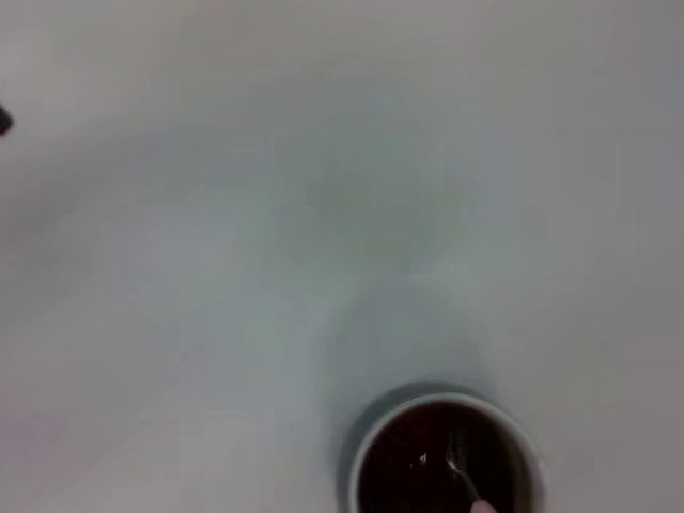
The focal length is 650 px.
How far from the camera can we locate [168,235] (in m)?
0.366

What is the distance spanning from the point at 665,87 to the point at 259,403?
0.296 metres

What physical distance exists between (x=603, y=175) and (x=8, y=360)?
0.344 meters

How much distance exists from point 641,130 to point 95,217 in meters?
0.317

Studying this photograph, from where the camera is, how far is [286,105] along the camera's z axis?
0.384 metres

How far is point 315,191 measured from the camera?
371 millimetres

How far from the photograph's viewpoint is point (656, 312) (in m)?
0.354

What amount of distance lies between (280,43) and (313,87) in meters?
0.035

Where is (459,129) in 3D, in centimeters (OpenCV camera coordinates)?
(6.4, -7.5, 38.0)

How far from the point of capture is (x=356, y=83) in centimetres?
38.7

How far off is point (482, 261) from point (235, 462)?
0.171m

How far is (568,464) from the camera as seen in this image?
0.336 meters

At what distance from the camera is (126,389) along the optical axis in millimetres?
346

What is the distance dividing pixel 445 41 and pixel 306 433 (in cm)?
24.3

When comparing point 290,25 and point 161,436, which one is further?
point 290,25

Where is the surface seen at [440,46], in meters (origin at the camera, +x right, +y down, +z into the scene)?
(0.055, -0.128, 0.392)

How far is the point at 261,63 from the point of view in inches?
15.39

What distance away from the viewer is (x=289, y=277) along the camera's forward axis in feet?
1.181

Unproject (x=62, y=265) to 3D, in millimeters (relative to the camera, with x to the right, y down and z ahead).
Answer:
(-159, 4, 362)
